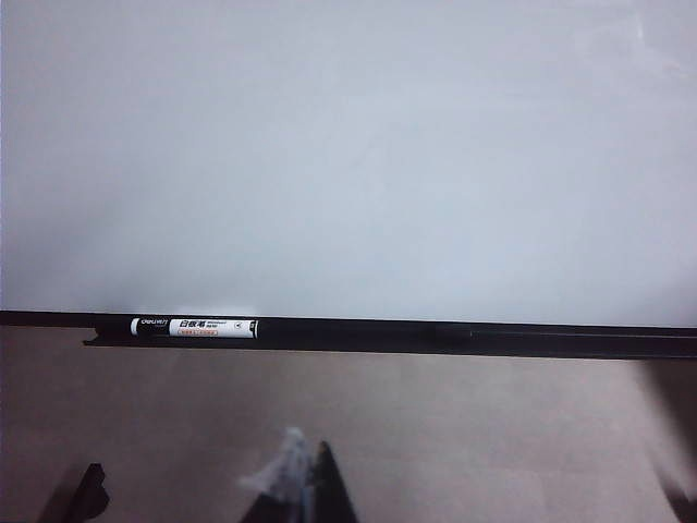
- Estimate how far from the lens the point at column 114, row 471 is. In metres, please.
= 1.134
- Where along the depth axis is the point at column 106, row 153, counting from the camera in metres?
= 0.366
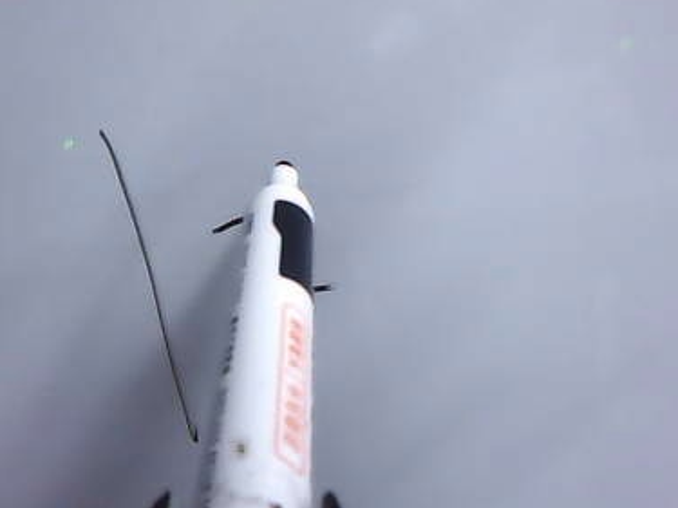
- Estimate how far from the lens the point at column 49, row 73 is. In metres, please.
= 0.248
- Where along the depth axis is the point at column 331, row 463, counting from the camera in metres?
= 0.309
